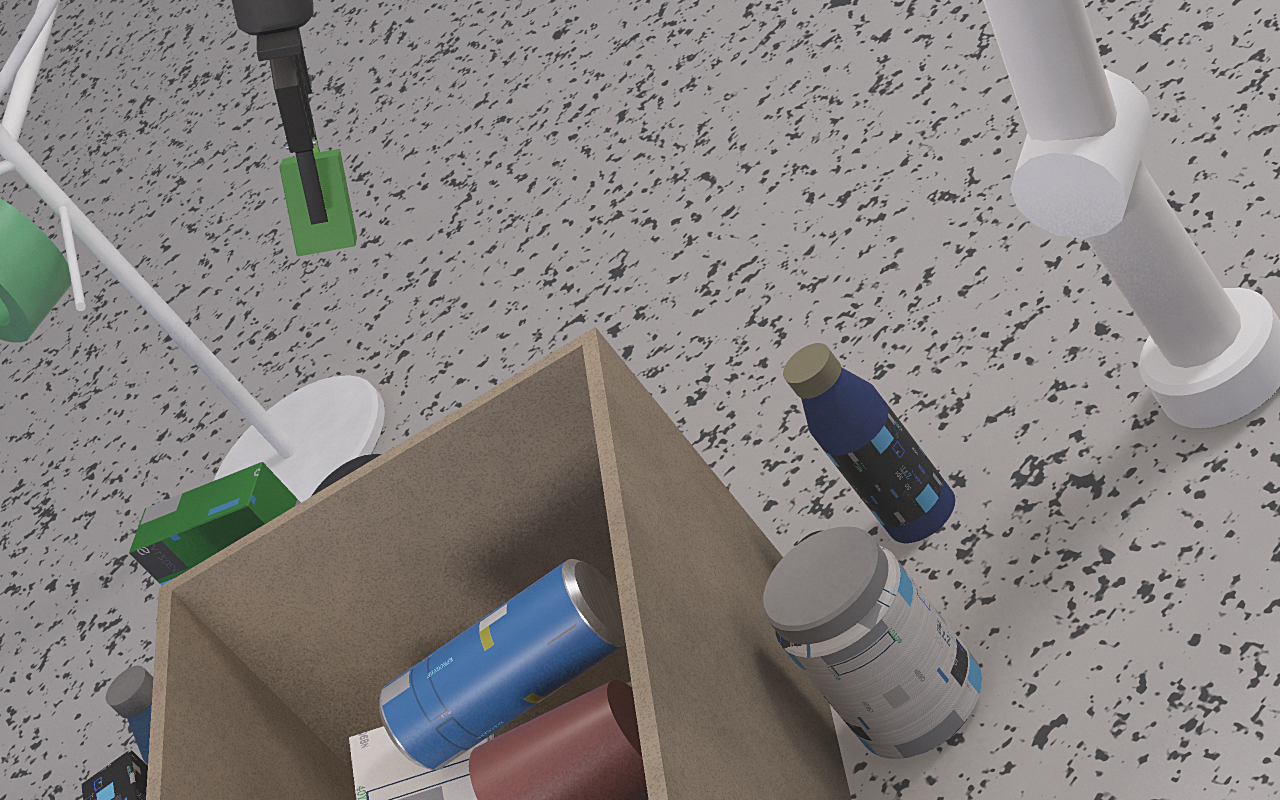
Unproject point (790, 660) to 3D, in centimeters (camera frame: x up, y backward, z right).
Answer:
(-14.2, -159.3, 8.2)

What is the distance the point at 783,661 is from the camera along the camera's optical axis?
157.9cm

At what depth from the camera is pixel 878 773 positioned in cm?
155.7

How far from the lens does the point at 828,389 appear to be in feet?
5.30

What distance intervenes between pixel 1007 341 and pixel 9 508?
95.3 centimetres

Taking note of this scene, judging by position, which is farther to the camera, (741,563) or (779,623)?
(741,563)

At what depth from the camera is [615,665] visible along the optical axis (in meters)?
1.72

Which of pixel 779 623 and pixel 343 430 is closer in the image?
pixel 779 623

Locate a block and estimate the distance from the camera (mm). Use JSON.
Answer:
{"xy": [334, 205], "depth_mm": 1729}

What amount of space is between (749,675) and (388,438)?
64.3cm

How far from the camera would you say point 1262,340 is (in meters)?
1.57

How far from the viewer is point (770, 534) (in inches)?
69.18

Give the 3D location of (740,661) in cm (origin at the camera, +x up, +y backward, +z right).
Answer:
(-13.5, -150.4, 5.2)

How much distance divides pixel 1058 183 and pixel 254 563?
50.3 cm

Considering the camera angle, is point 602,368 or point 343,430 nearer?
point 602,368

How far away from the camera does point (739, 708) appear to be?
145.8 cm

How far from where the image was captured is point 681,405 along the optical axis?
6.259 feet

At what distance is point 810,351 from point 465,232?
664mm

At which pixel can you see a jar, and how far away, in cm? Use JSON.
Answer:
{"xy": [871, 642], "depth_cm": 149.4}
